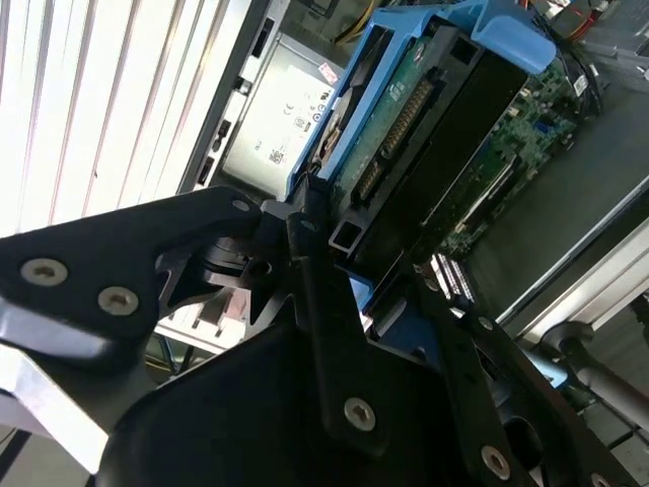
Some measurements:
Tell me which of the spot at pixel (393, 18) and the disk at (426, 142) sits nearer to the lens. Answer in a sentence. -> Between the disk at (426, 142) and the spot at pixel (393, 18), the nearer to the camera turns out to be the disk at (426, 142).
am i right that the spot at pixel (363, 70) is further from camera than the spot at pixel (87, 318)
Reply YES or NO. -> YES
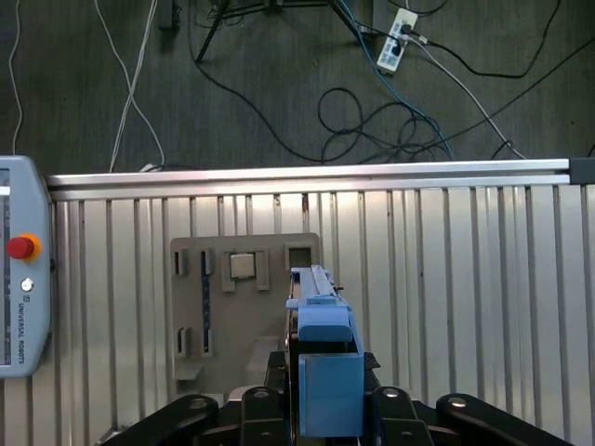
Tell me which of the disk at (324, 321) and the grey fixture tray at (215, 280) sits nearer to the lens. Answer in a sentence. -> Between the grey fixture tray at (215, 280) and the disk at (324, 321), the nearer to the camera turns out to be the disk.
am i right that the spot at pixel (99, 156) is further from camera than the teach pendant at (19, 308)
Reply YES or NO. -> YES
